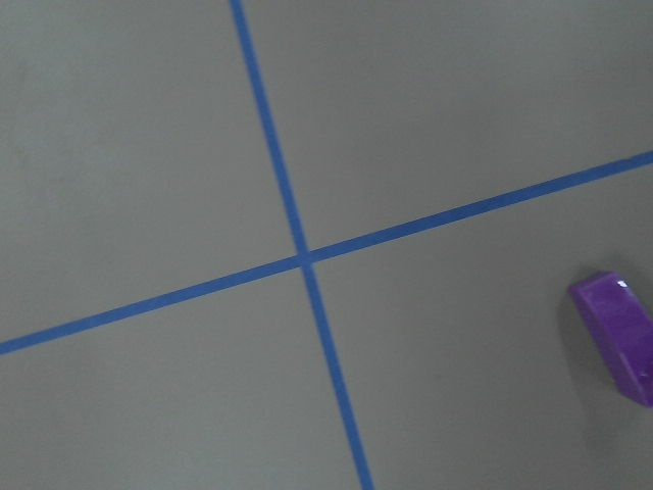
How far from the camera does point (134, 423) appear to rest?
0.40 meters

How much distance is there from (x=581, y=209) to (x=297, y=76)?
254mm

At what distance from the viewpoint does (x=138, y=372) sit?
39.7 centimetres

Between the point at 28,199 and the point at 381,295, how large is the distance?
0.31 m

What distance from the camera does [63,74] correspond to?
40.7 centimetres

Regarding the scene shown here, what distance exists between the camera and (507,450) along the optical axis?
1.241 feet

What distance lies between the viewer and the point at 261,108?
39.5cm

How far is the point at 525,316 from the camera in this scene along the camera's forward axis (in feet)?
1.25

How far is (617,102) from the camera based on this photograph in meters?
0.38

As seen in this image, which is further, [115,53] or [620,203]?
[115,53]

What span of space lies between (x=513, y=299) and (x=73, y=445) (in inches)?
15.15

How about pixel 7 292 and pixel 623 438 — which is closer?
pixel 623 438

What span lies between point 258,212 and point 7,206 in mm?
219

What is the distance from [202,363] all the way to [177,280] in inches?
2.86

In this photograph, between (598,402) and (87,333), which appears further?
(87,333)

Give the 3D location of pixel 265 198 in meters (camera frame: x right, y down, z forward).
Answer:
(-0.051, -0.041, 0.394)

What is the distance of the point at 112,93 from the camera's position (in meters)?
0.40

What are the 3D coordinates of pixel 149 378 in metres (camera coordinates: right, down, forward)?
(-0.148, 0.109, 0.397)

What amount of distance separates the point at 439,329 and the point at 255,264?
0.521 ft

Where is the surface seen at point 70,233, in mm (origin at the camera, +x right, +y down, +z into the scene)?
(-218, -12, 403)

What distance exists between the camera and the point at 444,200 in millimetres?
385
